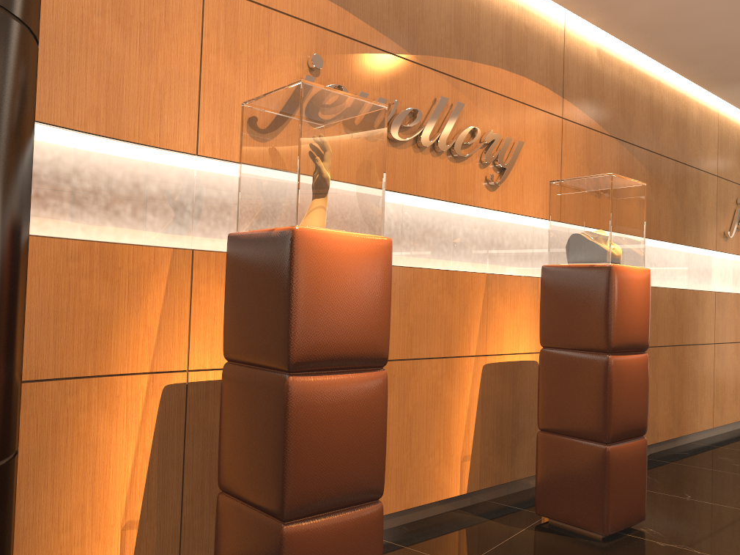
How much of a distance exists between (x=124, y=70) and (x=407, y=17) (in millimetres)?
1693

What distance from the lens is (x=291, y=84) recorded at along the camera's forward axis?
88.2 inches

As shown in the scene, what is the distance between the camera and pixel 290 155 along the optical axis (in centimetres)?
223

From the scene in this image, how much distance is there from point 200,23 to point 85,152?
0.78 metres

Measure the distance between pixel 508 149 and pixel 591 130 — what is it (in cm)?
107

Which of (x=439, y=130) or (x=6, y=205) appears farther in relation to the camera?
(x=439, y=130)

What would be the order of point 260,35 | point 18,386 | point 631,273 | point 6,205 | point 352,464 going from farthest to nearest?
point 631,273 > point 260,35 > point 352,464 > point 18,386 > point 6,205

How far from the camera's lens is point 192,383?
2.76 m

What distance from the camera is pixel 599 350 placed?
140 inches

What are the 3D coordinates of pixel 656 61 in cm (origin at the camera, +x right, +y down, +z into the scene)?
(244, -184, 554)

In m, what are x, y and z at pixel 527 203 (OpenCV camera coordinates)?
(1.05, -0.50, 4.35)

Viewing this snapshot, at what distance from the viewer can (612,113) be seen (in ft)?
16.8

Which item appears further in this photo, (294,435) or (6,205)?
(294,435)

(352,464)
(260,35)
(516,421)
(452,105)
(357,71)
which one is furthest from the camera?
(516,421)

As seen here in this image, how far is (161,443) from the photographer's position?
2.67 metres

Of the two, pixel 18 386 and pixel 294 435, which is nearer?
pixel 18 386

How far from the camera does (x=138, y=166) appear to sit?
261 centimetres

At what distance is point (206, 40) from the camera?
2810 mm

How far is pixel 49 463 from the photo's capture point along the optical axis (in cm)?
235

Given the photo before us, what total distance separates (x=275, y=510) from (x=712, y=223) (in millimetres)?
5766

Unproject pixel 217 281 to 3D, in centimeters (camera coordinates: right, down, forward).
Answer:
(-67, 2, 284)

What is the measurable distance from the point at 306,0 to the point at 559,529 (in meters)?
3.13

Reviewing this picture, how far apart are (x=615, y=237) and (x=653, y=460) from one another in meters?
2.72
